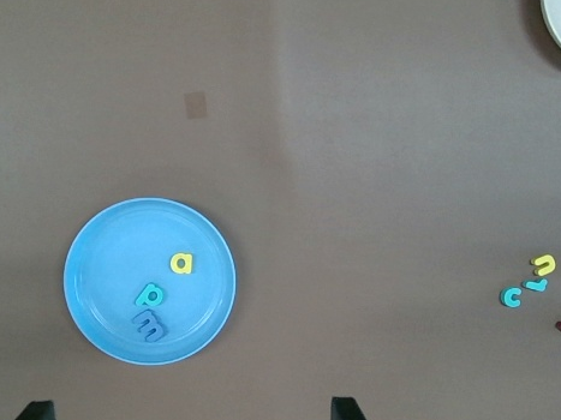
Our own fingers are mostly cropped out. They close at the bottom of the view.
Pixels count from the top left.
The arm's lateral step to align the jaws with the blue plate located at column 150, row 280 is 7.9cm to the left.
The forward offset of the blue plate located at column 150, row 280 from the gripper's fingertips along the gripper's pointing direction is 39.1cm.
